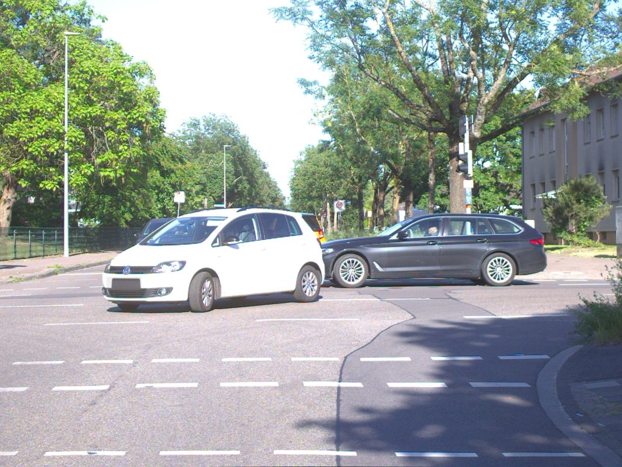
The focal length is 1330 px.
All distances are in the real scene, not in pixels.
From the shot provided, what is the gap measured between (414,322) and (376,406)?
7.97 metres

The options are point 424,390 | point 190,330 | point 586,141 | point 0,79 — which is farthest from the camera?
point 586,141

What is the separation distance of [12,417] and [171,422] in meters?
1.27

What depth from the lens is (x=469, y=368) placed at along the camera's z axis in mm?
12757

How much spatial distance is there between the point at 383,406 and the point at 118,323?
873 centimetres

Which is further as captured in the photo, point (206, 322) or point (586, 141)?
point (586, 141)

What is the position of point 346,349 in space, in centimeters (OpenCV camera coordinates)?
(39, 126, 1452)

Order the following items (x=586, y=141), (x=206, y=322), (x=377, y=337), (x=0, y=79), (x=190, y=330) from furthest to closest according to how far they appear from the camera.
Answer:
(x=586, y=141) → (x=0, y=79) → (x=206, y=322) → (x=190, y=330) → (x=377, y=337)

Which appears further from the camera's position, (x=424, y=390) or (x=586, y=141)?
(x=586, y=141)

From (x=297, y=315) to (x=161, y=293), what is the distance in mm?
2239

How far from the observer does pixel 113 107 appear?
175ft

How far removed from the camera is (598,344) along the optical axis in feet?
47.2

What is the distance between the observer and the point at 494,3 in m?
39.9

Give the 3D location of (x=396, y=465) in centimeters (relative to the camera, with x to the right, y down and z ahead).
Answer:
(51, 138, 796)

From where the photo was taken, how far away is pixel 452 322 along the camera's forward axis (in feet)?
60.3

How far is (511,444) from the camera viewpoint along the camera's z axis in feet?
28.8

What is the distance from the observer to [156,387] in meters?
11.5

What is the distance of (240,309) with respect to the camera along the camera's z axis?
2057 centimetres

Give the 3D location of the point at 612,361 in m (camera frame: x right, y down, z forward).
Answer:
(2.91, 1.23, 12.86)

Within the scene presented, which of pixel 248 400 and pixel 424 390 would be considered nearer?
pixel 248 400

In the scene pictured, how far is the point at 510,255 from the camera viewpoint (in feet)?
86.6

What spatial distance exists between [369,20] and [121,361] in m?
26.6

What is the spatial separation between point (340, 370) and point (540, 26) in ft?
77.2
